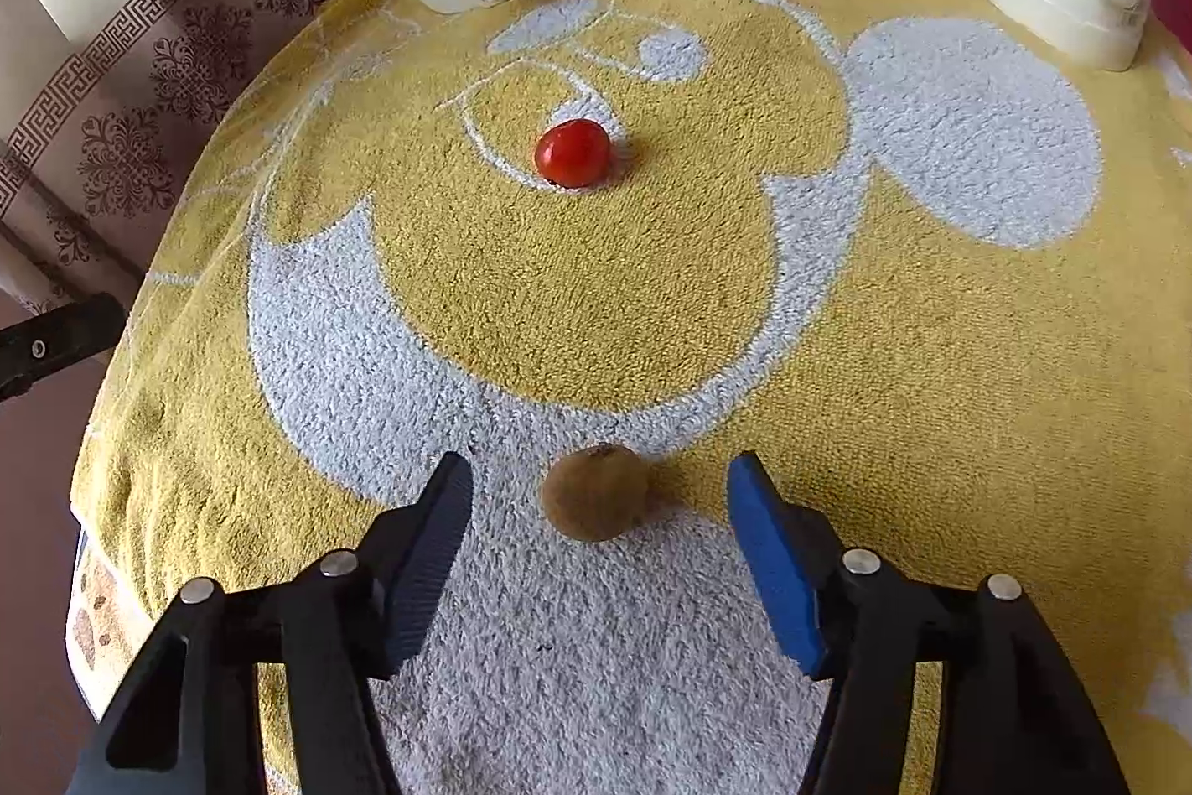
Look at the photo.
Question: Give me the width of the brownish-green fruit located at column 593, row 492, please. [cm] Digits only.
Answer: 2.8

Question: Give me the width of the small red tomato located at column 570, row 152, please. [cm] Digits only.
Answer: 2.9

Question: From this vantage point, how far off is the brownish-green fruit located at column 593, row 492, in cm? Digits only.
Answer: 12.7

Question: What distance is the small red tomato located at column 570, row 152 from the camera at, in cm? Digits only.
Answer: 18.5

